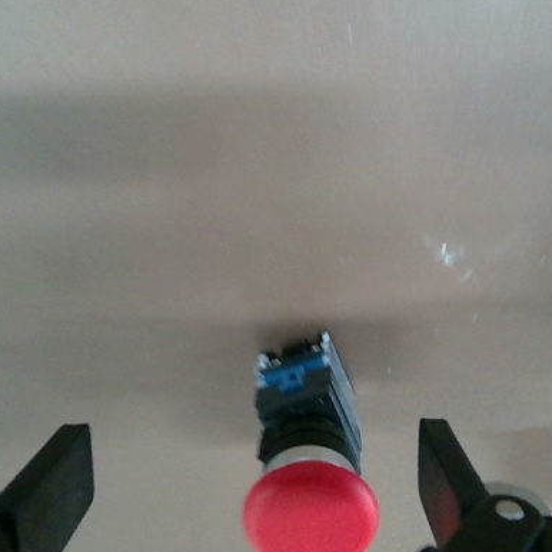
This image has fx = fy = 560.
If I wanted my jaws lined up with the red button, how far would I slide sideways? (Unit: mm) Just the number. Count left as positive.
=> -15
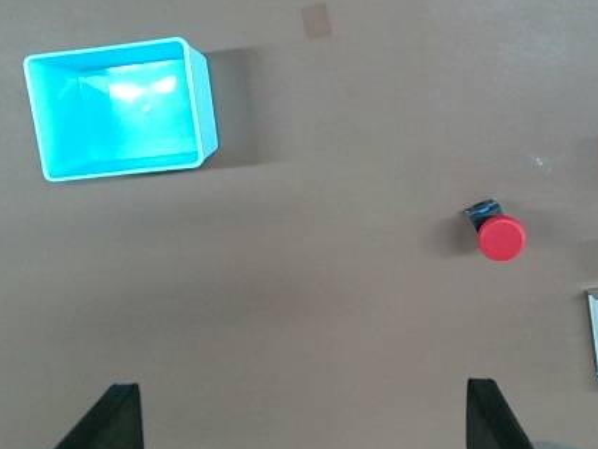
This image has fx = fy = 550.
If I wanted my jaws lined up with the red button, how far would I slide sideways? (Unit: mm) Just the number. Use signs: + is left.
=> -140
